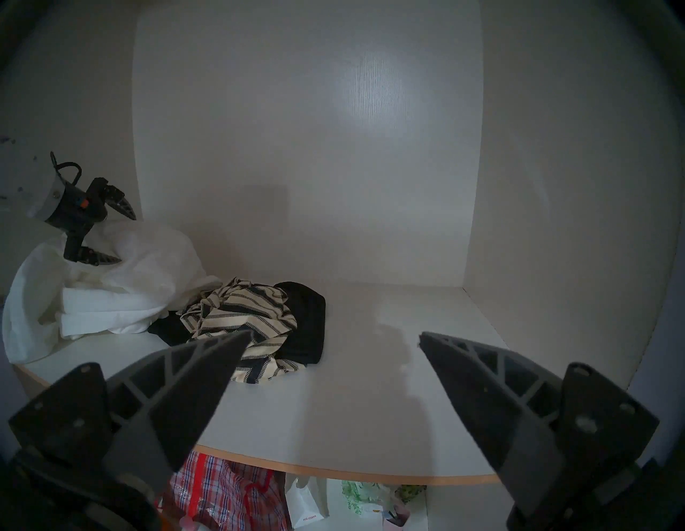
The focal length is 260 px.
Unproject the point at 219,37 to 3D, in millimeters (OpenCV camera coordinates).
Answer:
(-312, -586, 570)

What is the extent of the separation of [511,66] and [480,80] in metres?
0.137

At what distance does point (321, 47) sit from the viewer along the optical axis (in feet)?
1.834

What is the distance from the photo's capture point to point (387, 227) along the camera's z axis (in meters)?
0.674

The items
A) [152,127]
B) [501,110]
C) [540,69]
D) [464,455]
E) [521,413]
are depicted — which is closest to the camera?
[521,413]

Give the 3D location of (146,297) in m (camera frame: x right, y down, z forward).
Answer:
(-0.337, 0.062, 0.422)

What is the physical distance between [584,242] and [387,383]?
1.045ft

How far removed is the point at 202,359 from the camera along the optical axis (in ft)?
0.256

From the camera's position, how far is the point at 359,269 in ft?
2.361

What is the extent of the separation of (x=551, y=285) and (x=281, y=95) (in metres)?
0.685

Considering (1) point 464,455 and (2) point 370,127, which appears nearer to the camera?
(1) point 464,455

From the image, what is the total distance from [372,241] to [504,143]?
371 millimetres

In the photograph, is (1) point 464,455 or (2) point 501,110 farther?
(2) point 501,110

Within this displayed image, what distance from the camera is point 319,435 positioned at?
28.1cm

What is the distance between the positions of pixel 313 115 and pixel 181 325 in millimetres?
552

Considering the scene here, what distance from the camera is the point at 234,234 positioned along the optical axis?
733 mm

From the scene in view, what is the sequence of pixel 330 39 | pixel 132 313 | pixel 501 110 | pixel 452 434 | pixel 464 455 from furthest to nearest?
1. pixel 330 39
2. pixel 501 110
3. pixel 132 313
4. pixel 452 434
5. pixel 464 455

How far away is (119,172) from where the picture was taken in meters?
0.648

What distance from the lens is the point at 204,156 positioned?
2.212ft

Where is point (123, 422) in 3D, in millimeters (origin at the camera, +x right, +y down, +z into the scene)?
(-50, 37, 49)

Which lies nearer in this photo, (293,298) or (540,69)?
(540,69)

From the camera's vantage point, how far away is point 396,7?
0.507 m

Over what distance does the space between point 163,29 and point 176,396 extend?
38.51 inches
